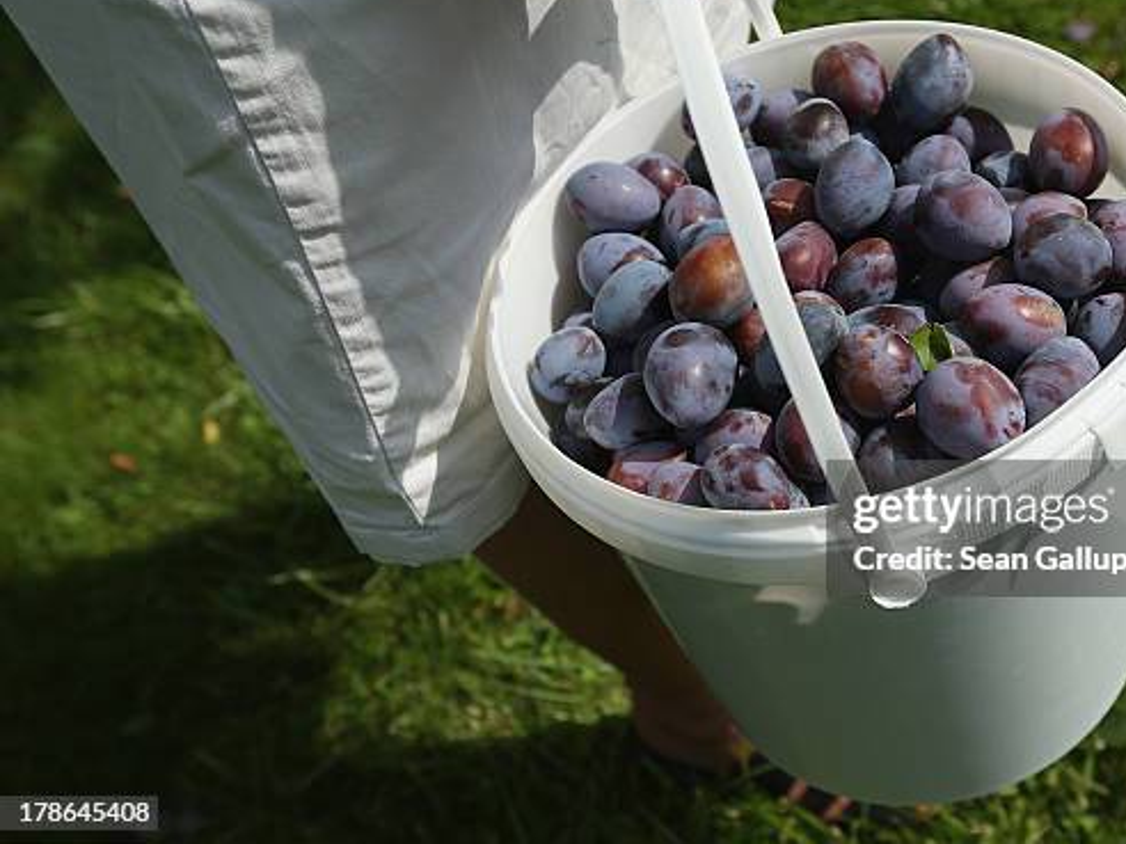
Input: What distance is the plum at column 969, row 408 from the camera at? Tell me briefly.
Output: The estimated depth of the plum at column 969, row 408 from the camera is 83.4 cm.
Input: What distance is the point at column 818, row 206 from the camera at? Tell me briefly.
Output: The estimated depth of the point at column 818, row 206 from the camera is 95.6 cm.
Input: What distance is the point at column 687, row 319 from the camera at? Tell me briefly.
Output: The estimated depth of the point at column 687, row 319 from the camera is 91.6 cm.
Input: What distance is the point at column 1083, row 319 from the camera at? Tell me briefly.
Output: The estimated depth of the point at column 1083, row 319 from the camera is 89.9 cm.
